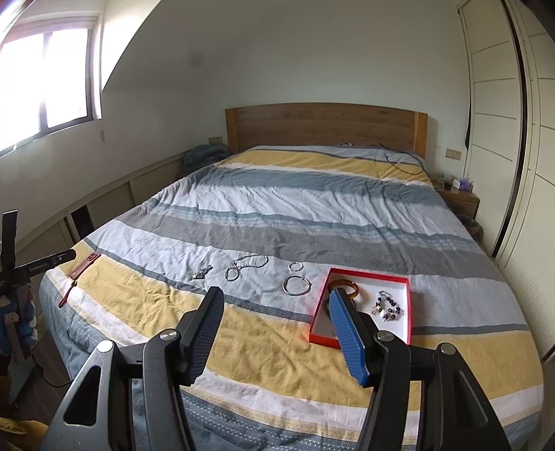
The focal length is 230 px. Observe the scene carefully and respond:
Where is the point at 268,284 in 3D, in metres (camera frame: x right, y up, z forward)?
(-0.023, -0.151, 0.561)

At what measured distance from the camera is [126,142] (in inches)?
56.64

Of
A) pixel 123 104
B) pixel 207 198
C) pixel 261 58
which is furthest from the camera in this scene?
pixel 261 58

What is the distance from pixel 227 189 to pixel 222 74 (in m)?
1.497

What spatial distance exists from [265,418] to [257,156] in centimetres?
167.1

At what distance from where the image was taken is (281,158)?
5.348 feet

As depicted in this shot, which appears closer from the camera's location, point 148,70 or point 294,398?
point 294,398

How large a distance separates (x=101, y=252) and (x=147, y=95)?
1.556 metres

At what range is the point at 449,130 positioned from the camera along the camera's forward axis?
145.7cm

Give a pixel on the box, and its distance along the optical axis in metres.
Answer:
[367, 274], 0.520 metres

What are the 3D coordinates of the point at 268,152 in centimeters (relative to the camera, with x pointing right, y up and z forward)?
(-7.1, 57.3, 170.4)

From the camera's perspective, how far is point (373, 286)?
1.701 ft

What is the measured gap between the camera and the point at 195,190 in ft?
4.179

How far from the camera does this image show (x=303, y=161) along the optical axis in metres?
1.570

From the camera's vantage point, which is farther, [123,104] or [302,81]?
[302,81]

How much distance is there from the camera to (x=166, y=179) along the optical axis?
1966mm

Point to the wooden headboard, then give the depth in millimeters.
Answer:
(326, 127), 1794 millimeters

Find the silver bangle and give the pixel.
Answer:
(297,285)

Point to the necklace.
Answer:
(246, 264)

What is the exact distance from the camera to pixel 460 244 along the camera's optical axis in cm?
63.0

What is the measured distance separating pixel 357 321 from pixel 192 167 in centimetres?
224.2
